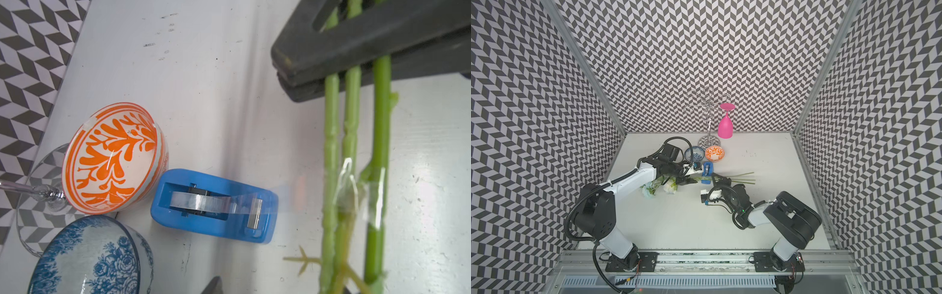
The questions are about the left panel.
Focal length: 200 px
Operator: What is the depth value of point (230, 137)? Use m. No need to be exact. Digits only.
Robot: 0.26
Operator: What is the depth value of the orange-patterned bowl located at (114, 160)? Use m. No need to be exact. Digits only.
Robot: 0.27
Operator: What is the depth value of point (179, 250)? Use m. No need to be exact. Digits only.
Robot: 0.23
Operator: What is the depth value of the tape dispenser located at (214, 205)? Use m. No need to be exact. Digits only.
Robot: 0.19
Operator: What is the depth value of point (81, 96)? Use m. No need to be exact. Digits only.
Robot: 0.38
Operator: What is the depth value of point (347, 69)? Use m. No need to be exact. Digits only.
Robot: 0.06
